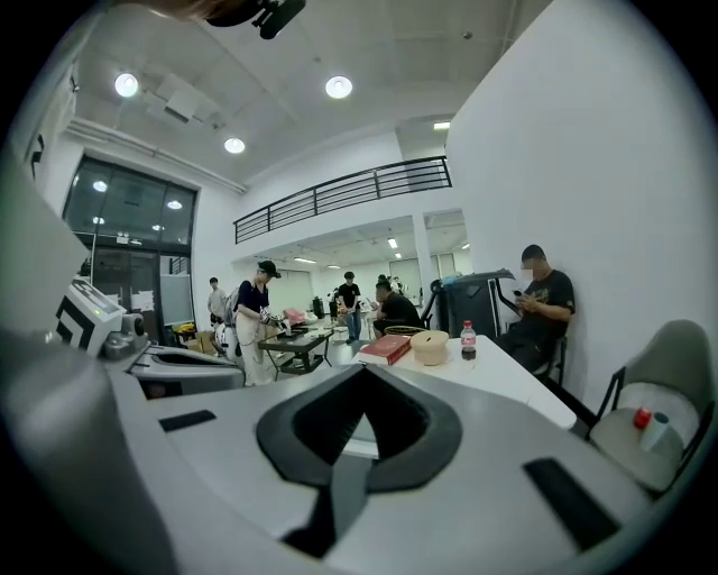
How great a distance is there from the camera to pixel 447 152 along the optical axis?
269.7cm

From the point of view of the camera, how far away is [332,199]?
145.09 inches

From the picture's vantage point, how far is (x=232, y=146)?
2925 mm

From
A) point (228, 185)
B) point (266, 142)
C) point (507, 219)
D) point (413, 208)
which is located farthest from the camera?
point (228, 185)

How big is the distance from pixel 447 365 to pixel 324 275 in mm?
6902

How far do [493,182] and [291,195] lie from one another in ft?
14.25

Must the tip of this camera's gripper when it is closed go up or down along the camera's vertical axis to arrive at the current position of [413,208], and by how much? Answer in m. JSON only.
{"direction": "up", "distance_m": 1.488}

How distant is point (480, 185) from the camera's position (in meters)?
1.83

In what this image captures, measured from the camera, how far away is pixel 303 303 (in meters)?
7.36

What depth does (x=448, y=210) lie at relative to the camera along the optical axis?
2897 mm

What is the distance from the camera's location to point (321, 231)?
3590 mm

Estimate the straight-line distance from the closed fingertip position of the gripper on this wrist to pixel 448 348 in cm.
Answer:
81.1

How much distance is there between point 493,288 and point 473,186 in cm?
169.2

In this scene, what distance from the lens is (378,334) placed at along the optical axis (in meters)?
2.21

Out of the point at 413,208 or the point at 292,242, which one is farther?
the point at 292,242

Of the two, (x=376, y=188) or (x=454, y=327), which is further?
(x=376, y=188)

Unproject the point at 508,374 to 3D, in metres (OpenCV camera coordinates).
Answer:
(0.483, 0.308, 0.420)

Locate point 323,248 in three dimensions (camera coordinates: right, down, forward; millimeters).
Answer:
(-1305, -1083, 5272)

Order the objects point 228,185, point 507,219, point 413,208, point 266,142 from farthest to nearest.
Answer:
point 228,185 > point 266,142 > point 413,208 > point 507,219

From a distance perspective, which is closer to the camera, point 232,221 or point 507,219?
point 507,219

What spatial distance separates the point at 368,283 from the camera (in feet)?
23.15

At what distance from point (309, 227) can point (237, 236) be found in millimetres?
2939

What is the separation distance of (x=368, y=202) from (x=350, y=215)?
45.5 centimetres

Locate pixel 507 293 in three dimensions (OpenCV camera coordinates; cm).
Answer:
(131.9, 10.3, 128.2)

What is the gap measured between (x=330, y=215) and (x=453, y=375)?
369.5cm

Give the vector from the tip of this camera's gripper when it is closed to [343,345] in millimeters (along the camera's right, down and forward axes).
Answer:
(-404, 1206, 3147)

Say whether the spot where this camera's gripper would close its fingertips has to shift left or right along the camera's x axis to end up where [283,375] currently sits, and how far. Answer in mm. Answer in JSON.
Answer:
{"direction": "left", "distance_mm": 1208}
